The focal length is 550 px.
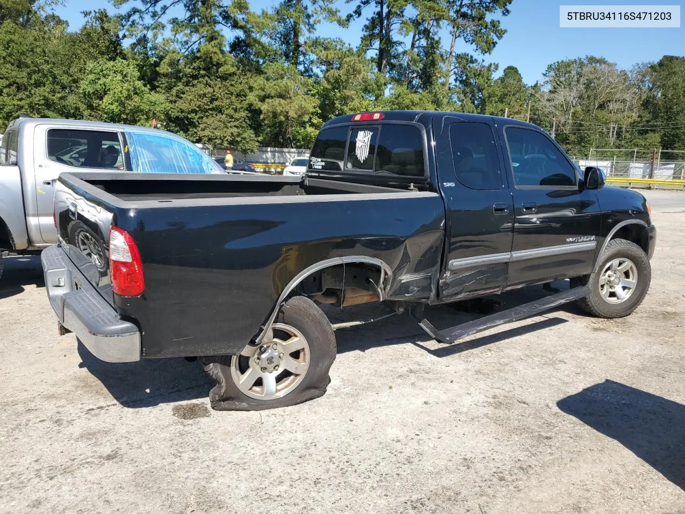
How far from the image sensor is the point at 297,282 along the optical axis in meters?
3.33

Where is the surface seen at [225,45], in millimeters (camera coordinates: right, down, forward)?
(-7319, -13153, 34156)

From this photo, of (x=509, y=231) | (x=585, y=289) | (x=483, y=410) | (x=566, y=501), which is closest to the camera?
(x=566, y=501)

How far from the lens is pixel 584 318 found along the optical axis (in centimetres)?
584

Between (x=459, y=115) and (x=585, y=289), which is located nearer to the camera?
(x=459, y=115)

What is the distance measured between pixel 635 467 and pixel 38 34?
4291 cm

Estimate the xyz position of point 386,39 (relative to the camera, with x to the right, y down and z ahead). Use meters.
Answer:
(3.55, -17.47, 44.03)

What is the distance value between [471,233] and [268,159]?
35582 mm

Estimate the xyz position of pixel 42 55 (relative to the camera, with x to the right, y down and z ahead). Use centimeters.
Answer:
(-1793, -1199, 3272)

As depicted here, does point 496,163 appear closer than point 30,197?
Yes

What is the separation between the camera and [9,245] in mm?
6047

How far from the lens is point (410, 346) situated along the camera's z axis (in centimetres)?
489

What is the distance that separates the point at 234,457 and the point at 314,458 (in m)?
0.45

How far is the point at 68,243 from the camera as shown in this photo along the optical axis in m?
3.95

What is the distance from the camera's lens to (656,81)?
67.7 metres

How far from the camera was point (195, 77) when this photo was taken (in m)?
34.7

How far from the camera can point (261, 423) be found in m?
3.44

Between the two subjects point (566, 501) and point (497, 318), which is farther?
point (497, 318)

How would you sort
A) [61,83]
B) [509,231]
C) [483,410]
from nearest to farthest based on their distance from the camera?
[483,410]
[509,231]
[61,83]

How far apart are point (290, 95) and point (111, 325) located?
32726 millimetres

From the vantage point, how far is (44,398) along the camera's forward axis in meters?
3.70

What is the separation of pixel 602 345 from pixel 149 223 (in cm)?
416

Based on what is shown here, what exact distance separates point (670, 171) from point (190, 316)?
4593 cm
